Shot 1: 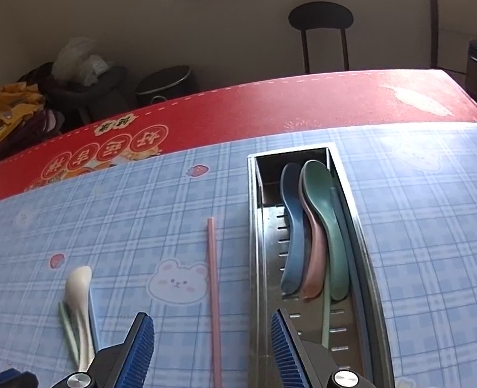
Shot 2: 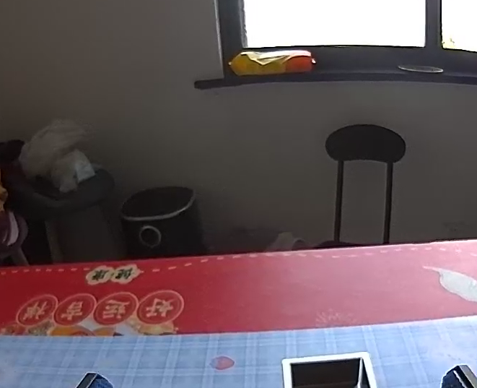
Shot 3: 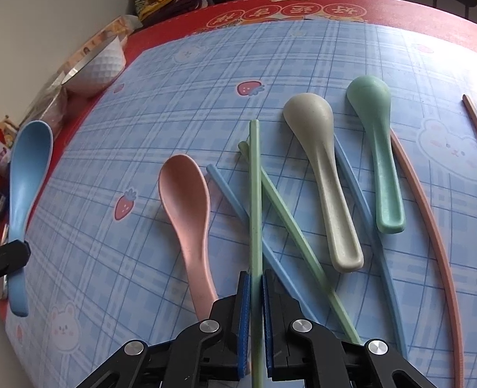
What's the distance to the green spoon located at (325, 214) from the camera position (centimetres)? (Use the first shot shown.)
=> The depth is 28.3 centimeters.
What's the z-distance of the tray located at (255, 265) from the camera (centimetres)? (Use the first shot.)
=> About 24.1 centimeters.
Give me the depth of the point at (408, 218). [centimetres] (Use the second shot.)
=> It's about 148.5 centimeters away.
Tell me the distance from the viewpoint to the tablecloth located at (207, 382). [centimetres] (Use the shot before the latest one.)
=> That's 49.6 centimeters.
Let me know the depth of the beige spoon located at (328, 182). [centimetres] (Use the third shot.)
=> Looks like 13.8 centimeters.
